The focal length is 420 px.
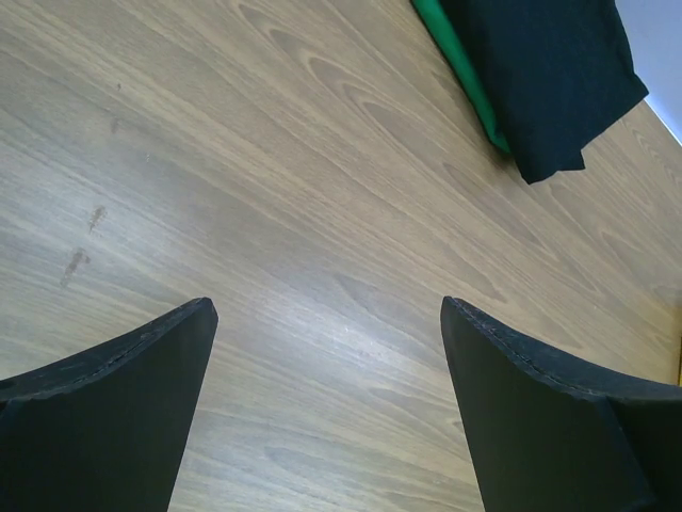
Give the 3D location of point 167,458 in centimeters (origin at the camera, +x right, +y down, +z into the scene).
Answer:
(-4.8, 5.3, 11.2)

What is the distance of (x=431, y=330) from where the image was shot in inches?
14.59

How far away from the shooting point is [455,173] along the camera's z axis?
0.399 m

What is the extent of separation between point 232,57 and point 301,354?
22.4 cm

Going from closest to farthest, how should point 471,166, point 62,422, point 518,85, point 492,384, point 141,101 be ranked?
point 62,422
point 492,384
point 141,101
point 518,85
point 471,166

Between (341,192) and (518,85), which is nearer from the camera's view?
(341,192)

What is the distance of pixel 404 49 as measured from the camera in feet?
1.246

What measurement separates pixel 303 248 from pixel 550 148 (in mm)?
251

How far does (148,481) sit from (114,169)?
21.7 cm

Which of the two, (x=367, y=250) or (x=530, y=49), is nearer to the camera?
(x=367, y=250)

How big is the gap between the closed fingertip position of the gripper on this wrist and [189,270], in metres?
0.161

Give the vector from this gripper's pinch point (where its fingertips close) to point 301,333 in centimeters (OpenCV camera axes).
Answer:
(-2.6, 3.7, 16.2)

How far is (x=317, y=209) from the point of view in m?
0.326

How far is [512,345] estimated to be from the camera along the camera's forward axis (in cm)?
9.8

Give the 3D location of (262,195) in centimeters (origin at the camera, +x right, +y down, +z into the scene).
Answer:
(-5.9, -4.8, 30.5)

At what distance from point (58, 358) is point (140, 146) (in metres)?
0.138

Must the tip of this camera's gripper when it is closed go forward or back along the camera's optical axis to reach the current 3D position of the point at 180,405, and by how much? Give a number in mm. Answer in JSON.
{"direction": "back", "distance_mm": 28}

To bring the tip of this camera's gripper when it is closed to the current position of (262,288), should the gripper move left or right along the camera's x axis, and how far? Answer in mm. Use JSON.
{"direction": "left", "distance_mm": 53}

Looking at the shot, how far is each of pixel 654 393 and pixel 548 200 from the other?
1.455 ft

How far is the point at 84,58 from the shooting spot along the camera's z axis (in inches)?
10.11

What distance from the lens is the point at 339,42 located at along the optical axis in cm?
34.7

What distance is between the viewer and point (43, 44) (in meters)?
0.247

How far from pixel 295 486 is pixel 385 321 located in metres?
0.141

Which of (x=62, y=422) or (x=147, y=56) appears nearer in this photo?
(x=62, y=422)

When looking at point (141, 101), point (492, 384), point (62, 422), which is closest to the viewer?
point (62, 422)

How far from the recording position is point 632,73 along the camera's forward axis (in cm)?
45.9

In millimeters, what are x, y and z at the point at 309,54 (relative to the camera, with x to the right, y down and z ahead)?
(-28, -166, 332)
